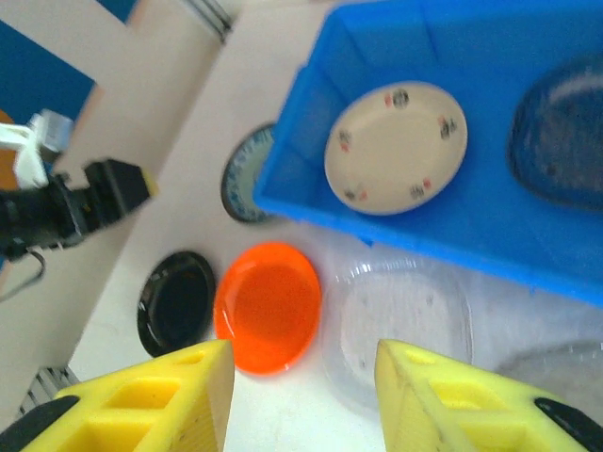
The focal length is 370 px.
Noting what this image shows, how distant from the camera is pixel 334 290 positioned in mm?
404

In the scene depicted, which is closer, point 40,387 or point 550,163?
point 550,163

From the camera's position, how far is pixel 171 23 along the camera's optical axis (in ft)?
2.18

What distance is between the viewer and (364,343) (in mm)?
369

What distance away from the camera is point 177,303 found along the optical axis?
50.9 centimetres

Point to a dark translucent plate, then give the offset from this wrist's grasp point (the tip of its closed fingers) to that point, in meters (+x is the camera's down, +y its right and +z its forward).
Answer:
(561, 132), offset (-0.117, 0.231, 0.232)

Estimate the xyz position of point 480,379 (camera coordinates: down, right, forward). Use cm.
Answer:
(2.9, 3.4, 7.0)

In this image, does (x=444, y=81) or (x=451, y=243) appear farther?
(x=444, y=81)

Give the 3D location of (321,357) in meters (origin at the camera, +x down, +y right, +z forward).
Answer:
(0.138, 0.023, 0.388)

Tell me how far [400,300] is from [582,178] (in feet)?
0.61

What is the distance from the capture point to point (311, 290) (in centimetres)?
40.6

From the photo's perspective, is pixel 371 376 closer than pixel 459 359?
No

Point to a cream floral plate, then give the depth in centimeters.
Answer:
(396, 145), 40.2 centimeters

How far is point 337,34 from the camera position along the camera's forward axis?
0.41 m

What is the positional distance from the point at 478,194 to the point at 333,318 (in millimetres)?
191

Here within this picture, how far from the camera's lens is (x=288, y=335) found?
0.41m

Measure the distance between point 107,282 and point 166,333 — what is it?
20.1 cm

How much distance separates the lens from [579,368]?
278 mm
